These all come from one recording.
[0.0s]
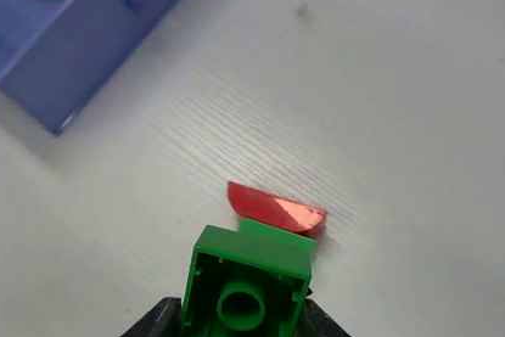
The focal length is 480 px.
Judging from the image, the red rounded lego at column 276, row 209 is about 6 cm long.
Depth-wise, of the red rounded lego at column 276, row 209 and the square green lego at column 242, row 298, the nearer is the square green lego.
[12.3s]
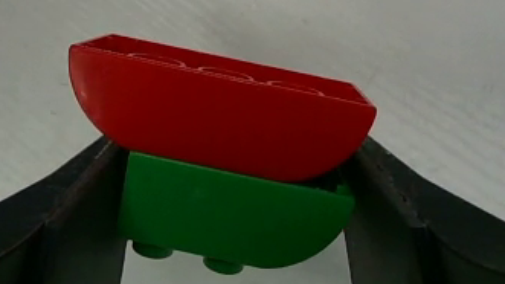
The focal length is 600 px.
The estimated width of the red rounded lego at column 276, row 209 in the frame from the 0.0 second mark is 2 cm.
